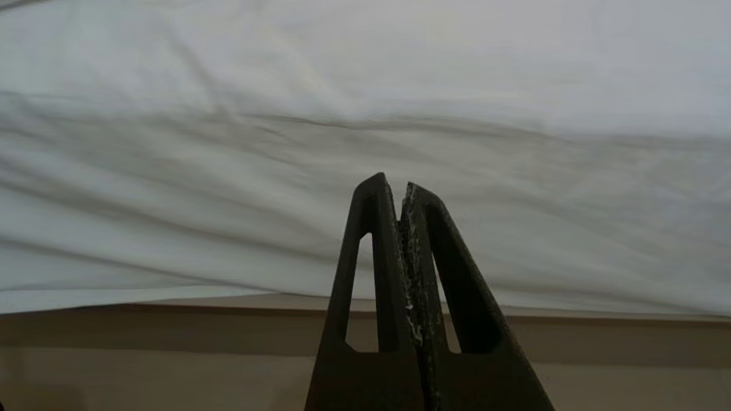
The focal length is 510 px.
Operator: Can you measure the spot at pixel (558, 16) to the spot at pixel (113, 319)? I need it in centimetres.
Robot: 78.8 cm
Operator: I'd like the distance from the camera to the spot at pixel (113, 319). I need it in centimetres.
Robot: 82.6 cm
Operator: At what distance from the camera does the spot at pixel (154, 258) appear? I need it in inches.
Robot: 18.5 in
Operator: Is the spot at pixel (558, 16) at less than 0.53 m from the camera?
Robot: yep
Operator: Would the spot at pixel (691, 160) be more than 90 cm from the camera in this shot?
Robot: nope
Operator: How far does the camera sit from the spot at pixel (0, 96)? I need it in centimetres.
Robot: 37.1 cm
